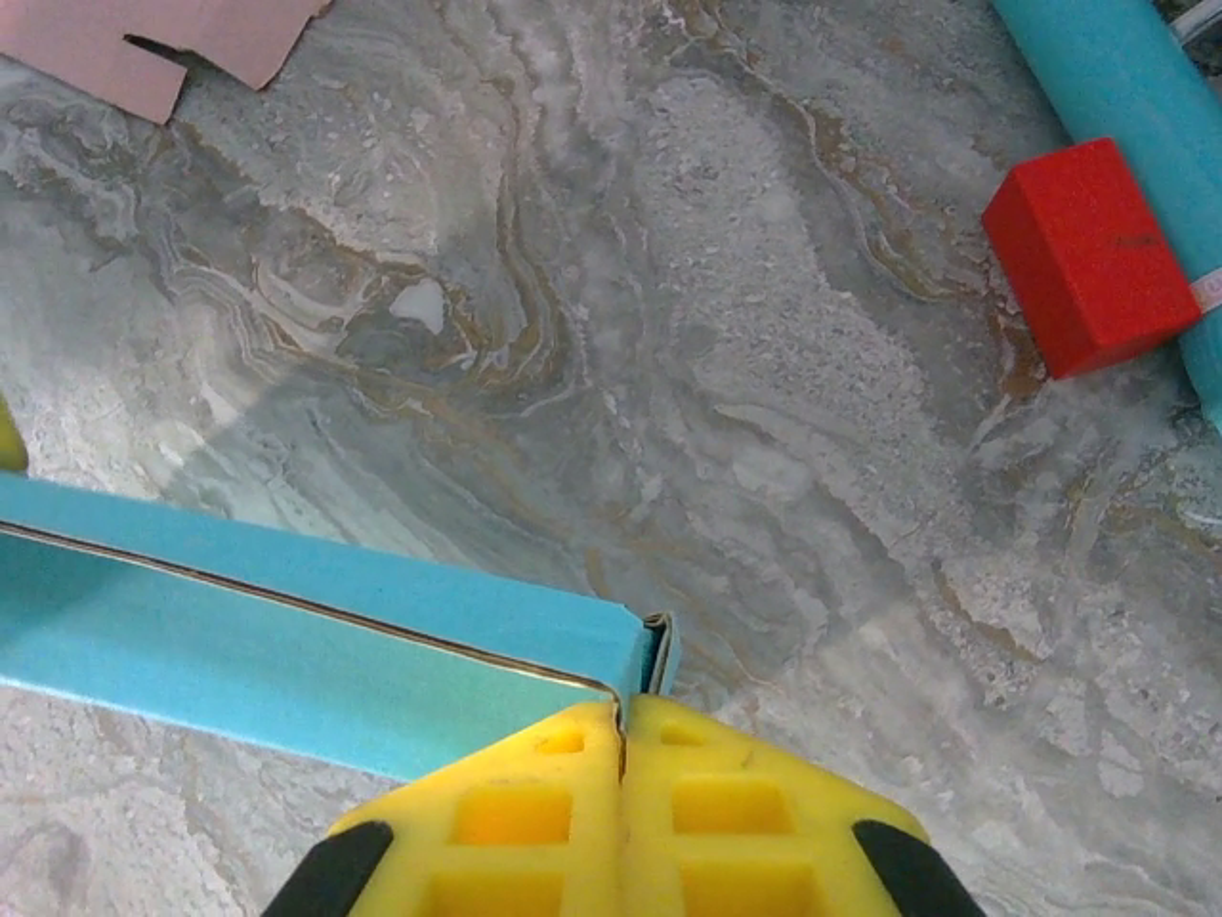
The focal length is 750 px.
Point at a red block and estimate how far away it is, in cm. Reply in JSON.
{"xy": [1093, 268], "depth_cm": 20.5}
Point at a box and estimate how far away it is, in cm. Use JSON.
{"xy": [340, 654], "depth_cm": 9.9}
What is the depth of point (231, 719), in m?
0.099
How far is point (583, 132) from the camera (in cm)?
27.0
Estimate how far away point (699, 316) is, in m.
0.248
